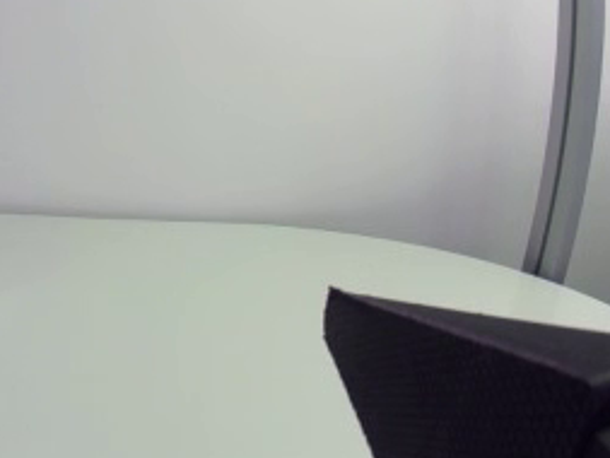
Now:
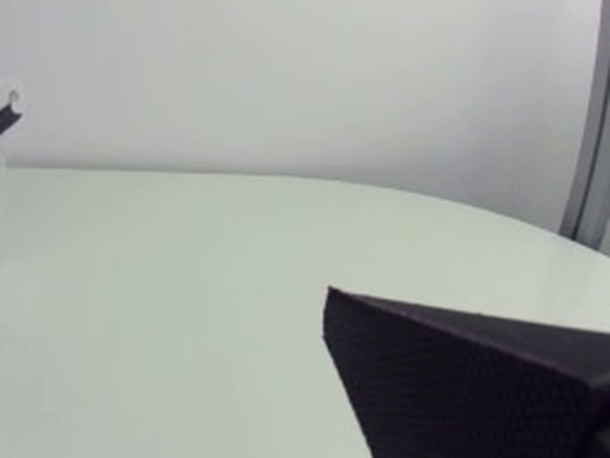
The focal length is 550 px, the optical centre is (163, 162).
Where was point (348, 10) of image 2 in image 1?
[308, 58]
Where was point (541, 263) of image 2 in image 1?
[508, 295]
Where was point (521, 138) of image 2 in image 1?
[482, 180]
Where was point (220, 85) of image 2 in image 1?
[182, 132]
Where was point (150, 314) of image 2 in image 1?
[111, 350]
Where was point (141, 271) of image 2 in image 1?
[101, 309]
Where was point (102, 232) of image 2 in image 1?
[64, 273]
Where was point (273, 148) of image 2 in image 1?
[234, 194]
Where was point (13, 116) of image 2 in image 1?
out of view
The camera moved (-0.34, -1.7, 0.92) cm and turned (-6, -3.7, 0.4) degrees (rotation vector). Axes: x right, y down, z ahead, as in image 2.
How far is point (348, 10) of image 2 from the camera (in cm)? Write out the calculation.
Same point in image 1: (308, 58)
Lens distortion: too large to triangulate
Depth by eye ≈ 73.5 cm
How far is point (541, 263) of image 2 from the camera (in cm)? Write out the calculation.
Same point in image 1: (508, 295)
Lens distortion: too large to triangulate
Depth by eye ≈ 51.6 cm
